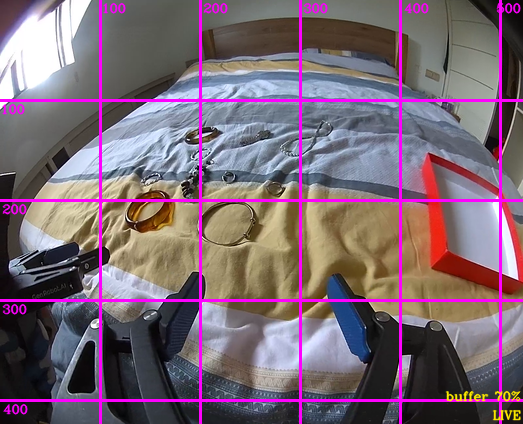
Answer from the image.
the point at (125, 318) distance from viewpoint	0.142 m
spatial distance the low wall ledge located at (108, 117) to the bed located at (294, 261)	1.755 m
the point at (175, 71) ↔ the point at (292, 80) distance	1.688 m
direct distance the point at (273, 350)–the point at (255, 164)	0.257 m
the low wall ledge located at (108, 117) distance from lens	1.052 m
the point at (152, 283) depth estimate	0.185 m
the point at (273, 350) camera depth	0.144 m
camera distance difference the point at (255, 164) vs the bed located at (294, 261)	0.114 m
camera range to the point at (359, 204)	0.236 m
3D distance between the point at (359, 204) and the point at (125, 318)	0.293 m
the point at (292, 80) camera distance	0.759 m
